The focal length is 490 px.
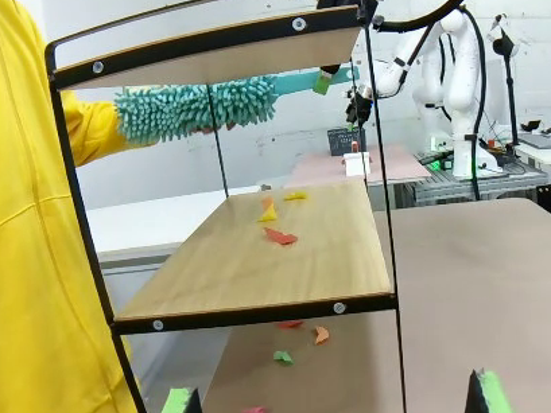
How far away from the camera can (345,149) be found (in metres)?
2.550

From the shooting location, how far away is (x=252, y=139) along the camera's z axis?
3610mm

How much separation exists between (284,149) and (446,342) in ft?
10.298

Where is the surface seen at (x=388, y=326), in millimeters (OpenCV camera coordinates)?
(141, 148, 581)

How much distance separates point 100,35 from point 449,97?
1687 millimetres

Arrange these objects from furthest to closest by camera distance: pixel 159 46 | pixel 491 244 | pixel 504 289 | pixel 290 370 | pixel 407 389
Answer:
pixel 491 244 > pixel 504 289 > pixel 290 370 > pixel 407 389 > pixel 159 46

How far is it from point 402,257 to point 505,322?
0.935 feet

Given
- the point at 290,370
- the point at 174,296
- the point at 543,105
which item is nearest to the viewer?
the point at 174,296

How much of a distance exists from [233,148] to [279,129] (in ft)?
1.216

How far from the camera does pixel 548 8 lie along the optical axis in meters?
3.155

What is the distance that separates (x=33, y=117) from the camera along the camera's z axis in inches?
19.41

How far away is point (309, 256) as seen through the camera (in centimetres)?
40.5

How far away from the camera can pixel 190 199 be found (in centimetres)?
163.3

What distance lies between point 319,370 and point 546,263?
410 millimetres

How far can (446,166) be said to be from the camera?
235.3 cm

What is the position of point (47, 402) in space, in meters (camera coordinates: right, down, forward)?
(-0.240, 0.196, 0.437)

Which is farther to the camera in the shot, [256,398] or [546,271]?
[546,271]

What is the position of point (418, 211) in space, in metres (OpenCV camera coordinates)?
(0.322, 0.008, 1.067)

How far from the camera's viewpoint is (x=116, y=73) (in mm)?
296

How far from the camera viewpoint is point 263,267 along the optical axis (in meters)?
0.399

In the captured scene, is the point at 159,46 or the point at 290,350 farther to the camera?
the point at 290,350

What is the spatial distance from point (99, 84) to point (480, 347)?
1.494ft
